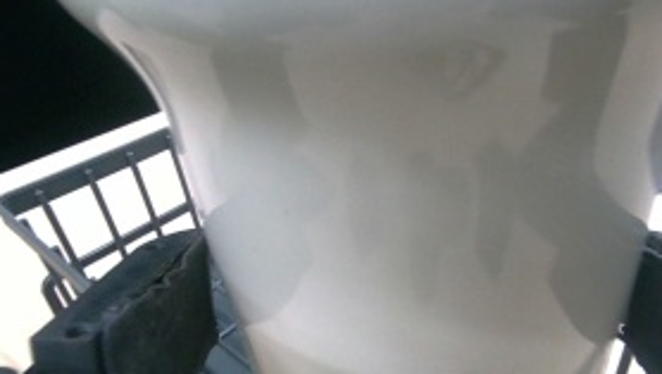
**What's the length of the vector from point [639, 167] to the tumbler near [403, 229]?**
2.6 cm

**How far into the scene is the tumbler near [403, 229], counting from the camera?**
5.2 cm

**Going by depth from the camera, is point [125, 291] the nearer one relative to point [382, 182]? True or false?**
false

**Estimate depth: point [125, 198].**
40.6 cm

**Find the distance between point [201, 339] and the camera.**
10.7 cm

